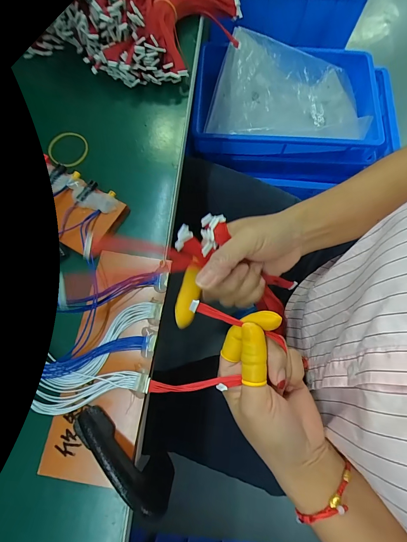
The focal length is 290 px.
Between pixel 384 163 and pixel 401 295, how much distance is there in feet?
0.70

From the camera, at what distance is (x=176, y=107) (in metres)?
0.39

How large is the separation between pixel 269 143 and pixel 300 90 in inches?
7.92

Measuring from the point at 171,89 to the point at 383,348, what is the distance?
382 millimetres

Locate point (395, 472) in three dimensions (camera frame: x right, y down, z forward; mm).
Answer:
(111, 117, 166)

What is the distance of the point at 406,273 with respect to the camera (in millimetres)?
191

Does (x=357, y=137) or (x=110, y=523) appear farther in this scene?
(x=357, y=137)

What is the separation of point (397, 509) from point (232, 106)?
756mm

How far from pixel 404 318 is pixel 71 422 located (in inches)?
10.59

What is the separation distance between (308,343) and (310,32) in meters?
1.11

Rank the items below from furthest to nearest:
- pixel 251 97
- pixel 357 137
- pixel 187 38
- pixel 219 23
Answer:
1. pixel 251 97
2. pixel 357 137
3. pixel 219 23
4. pixel 187 38

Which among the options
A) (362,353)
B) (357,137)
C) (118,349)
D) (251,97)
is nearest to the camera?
(362,353)

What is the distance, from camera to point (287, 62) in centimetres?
71.0

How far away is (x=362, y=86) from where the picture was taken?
0.75 meters

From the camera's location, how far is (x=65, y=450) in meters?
0.24

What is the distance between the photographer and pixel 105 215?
30.6 centimetres

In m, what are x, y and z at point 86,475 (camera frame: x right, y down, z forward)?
(-0.095, 0.166, 0.232)

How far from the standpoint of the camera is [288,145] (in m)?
0.65

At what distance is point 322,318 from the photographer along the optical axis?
30.9 centimetres

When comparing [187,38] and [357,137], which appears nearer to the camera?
[187,38]

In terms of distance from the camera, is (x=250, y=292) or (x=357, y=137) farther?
(x=357, y=137)

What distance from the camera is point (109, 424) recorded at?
24.2 cm

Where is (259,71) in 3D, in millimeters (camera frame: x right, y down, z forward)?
(134, -479, 689)
